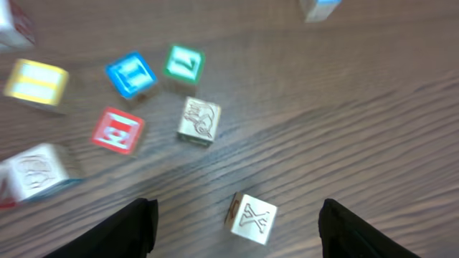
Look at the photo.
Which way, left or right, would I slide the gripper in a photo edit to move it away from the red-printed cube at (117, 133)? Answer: right
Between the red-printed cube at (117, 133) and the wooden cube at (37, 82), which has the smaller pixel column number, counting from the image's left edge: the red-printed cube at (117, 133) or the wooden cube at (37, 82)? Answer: the wooden cube
